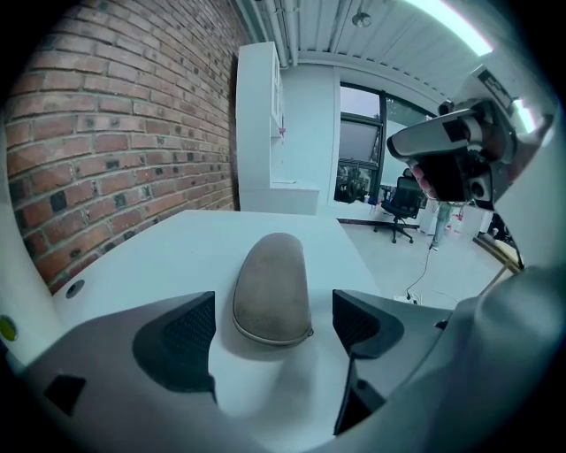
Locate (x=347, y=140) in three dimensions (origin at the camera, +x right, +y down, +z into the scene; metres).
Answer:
(1.185, -1.558, 2.013)

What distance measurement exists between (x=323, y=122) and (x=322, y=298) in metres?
2.355

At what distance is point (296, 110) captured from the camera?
5.333 feet

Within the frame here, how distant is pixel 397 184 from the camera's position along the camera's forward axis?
187.5 cm

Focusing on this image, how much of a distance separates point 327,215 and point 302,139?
1.326 m

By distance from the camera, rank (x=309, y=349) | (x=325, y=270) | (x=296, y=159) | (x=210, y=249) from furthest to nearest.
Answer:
(x=296, y=159) → (x=210, y=249) → (x=325, y=270) → (x=309, y=349)

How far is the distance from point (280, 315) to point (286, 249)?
0.075 m

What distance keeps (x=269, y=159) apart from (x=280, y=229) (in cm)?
69.1

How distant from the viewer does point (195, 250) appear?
9.80 inches

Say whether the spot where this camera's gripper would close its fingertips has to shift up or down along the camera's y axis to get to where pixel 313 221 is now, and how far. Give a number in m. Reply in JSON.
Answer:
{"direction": "up", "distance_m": 0.069}

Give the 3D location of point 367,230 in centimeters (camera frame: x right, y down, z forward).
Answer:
(147.6, 6.5, 205.4)

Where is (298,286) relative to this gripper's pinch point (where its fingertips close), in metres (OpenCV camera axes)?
(0.008, 0.002, 0.007)

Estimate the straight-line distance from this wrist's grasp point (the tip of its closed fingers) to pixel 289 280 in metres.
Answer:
0.009

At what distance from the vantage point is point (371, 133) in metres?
1.908

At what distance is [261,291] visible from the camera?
107 mm

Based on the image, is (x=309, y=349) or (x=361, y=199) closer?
(x=309, y=349)

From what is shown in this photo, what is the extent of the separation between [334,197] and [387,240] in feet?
3.714

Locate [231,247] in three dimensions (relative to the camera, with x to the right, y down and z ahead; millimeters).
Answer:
(-104, 43, 266)

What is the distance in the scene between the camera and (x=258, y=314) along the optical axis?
94mm

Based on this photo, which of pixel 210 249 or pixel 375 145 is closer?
pixel 210 249

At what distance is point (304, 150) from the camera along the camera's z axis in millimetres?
1873

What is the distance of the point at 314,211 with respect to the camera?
965 millimetres

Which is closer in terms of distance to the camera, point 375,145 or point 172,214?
point 172,214

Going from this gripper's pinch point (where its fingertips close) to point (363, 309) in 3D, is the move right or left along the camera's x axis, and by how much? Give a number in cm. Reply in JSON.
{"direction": "right", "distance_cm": 3.2}

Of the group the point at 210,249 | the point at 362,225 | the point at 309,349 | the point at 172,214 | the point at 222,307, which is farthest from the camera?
the point at 362,225

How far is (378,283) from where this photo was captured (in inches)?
40.82

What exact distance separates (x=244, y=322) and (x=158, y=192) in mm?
550
